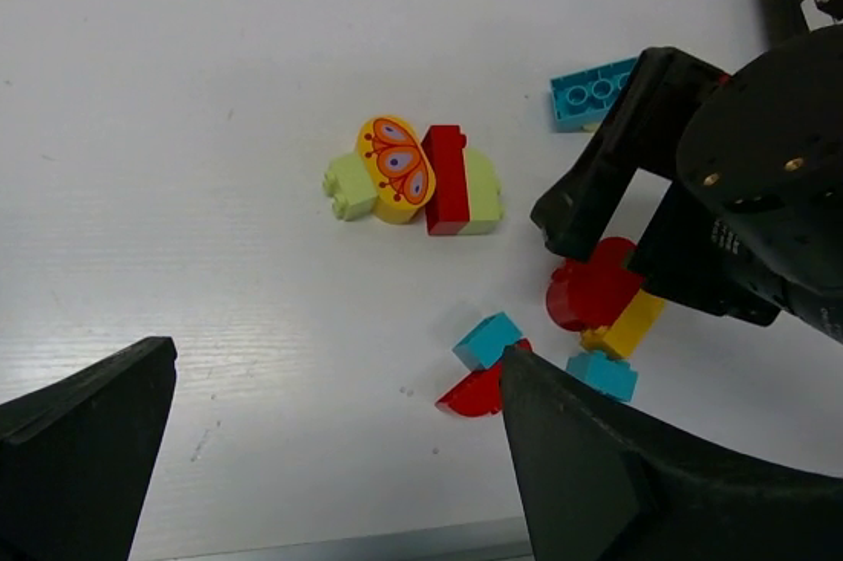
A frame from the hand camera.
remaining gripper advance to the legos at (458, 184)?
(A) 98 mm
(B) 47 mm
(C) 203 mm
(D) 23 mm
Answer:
(C)
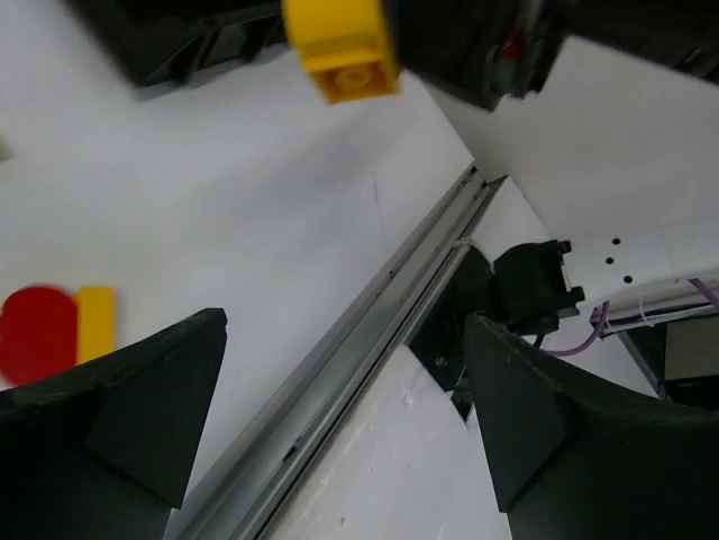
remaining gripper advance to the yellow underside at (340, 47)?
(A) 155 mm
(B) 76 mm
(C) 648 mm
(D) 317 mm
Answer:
(B)
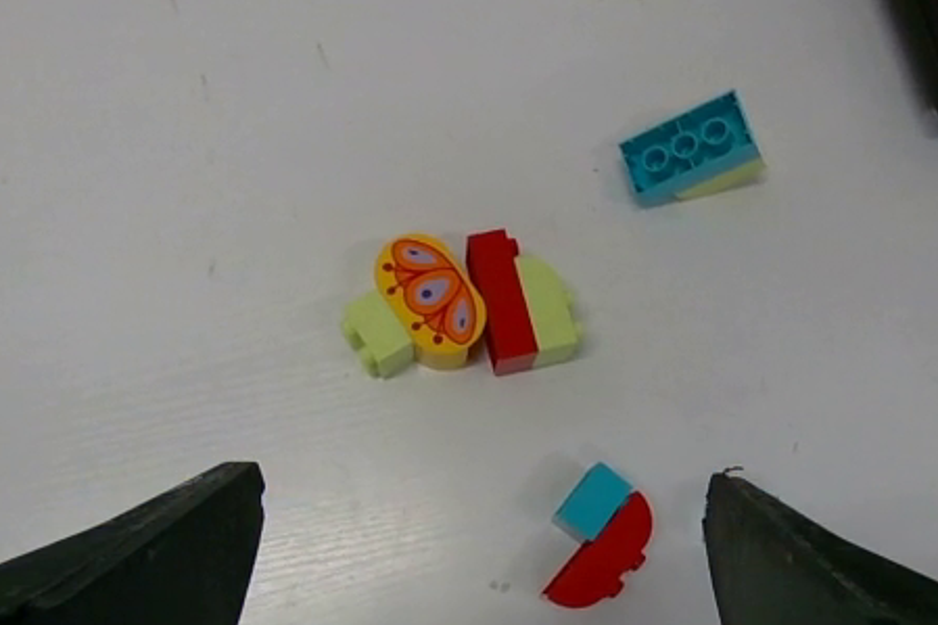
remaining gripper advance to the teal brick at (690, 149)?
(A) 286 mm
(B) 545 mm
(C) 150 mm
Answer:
(A)
